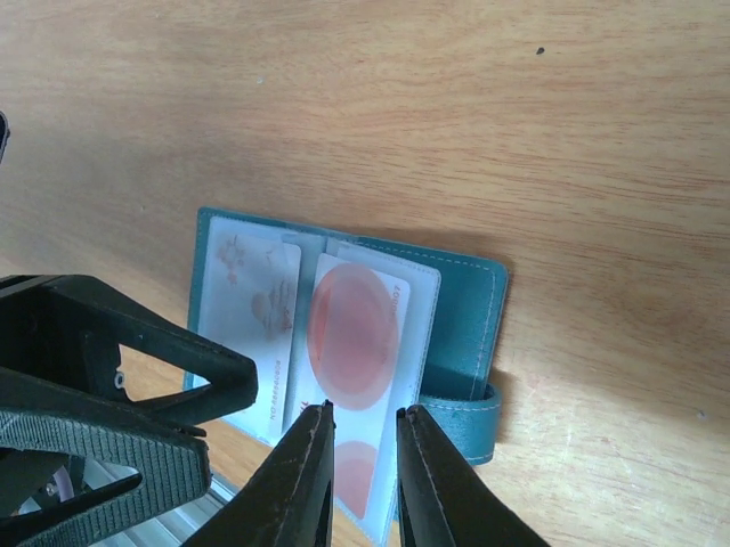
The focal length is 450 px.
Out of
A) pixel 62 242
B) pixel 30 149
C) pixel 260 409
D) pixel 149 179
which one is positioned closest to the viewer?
pixel 260 409

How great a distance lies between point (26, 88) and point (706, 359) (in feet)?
1.512

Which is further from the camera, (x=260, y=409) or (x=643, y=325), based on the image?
(x=260, y=409)

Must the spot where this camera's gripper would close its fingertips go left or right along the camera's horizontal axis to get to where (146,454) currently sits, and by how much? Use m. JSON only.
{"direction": "left", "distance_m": 0.050}

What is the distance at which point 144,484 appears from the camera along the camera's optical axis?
105 millimetres

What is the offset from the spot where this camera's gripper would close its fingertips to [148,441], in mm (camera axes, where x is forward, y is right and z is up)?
(7, -50, -6)

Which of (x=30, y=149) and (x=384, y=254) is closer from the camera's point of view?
(x=384, y=254)

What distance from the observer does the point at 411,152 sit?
16.6 centimetres

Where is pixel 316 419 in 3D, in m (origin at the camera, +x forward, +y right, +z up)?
(0.085, -0.009, -0.028)

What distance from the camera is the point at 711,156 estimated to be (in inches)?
4.61

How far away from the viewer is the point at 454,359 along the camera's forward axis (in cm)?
15.1

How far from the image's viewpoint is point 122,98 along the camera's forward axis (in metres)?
0.276

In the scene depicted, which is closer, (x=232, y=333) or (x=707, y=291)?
(x=707, y=291)

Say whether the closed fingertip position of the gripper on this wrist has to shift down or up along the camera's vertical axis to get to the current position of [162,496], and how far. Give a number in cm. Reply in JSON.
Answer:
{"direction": "down", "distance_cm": 2.0}

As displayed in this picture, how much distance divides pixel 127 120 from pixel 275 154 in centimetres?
13.2

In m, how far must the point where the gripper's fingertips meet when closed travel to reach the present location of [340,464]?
0.077

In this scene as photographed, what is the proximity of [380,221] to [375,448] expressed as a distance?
0.270ft

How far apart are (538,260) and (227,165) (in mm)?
156

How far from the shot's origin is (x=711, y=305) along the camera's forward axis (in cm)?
11.8

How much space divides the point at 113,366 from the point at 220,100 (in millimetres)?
137

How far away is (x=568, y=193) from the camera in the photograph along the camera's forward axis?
0.137 metres

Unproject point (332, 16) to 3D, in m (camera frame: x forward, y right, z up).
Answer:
(0.185, -0.012, 0.105)

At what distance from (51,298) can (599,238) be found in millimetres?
177

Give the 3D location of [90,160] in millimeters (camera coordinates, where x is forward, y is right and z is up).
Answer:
(300, -183, 74)

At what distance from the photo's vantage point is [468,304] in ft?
0.486

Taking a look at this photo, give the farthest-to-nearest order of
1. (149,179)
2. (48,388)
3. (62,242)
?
(62,242)
(149,179)
(48,388)

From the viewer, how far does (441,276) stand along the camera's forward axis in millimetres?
154
